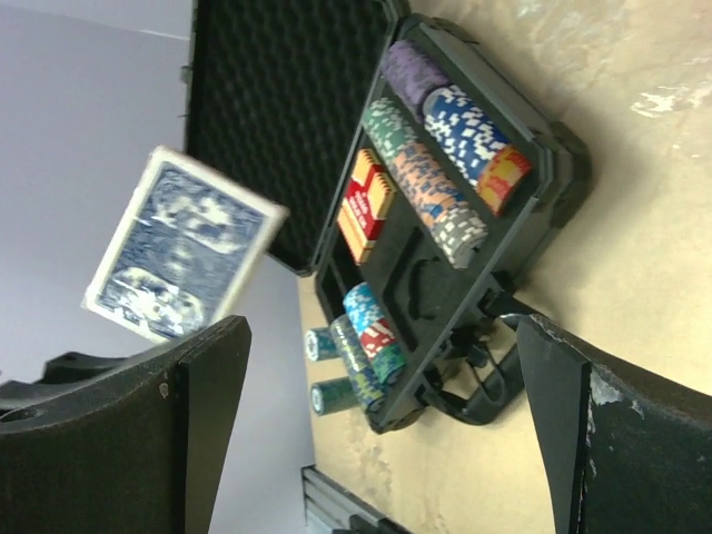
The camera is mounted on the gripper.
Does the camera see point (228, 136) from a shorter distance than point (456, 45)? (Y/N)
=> N
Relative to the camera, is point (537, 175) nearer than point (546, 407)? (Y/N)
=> N
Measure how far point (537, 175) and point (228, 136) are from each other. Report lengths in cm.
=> 41
